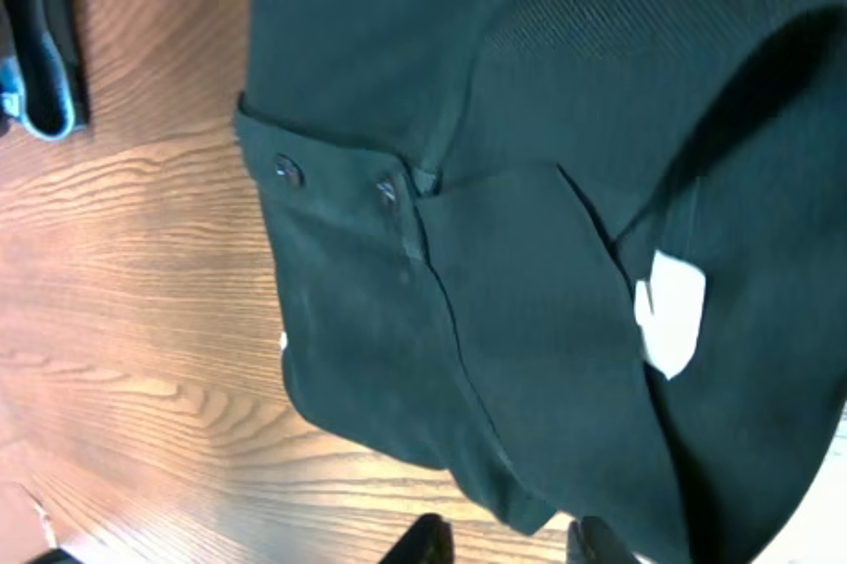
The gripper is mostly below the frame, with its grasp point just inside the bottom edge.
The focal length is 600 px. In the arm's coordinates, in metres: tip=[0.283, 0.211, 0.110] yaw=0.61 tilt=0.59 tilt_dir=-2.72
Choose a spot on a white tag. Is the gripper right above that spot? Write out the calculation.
White tag: at (669, 294)
Where the gripper would land: (686, 370)
Error right in the picture ≈ -0.007 m
Error up in the picture ≈ 0.021 m
Picture right, in the arm's axes = (cos(yaw), sin(yaw)) = (cos(0.61), sin(0.61)) = (0.820, 0.573)
Picture up, in the arm's axes = (-sin(yaw), cos(yaw)) = (-0.573, 0.820)
Move = error right × picture right + error up × picture up = -0.007 × (0.820, 0.573) + 0.021 × (-0.573, 0.820) = (-0.018, 0.013) m
New position = tip + move = (0.283, 0.211) + (-0.018, 0.013) = (0.265, 0.224) m
Distance to move = √((-0.018)² + 0.013²) = 0.022 m
Lined up (within 0.02 m)? 0.022 ≥ 0.02, so no
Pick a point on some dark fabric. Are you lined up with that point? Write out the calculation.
Dark fabric: at (498, 144)
Where the gripper would land: (686, 370)
Error right in the picture ≈ -0.059 m
Error up in the picture ≈ 0.058 m
Picture right, in the arm's axes = (cos(yaw), sin(yaw)) = (cos(0.61), sin(0.61)) = (0.820, 0.573)
Picture up, in the arm's axes = (-sin(yaw), cos(yaw)) = (-0.573, 0.820)
Move = error right × picture right + error up × picture up = -0.059 × (0.820, 0.573) + 0.058 × (-0.573, 0.820) = (-0.082, 0.014) m
New position = tip + move = (0.283, 0.211) + (-0.082, 0.014) = (0.201, 0.225) m
Distance to move = √((-0.082)² + 0.014²) = 0.083 m
Lined up (within 0.02 m)? 0.083 ≥ 0.02, so no
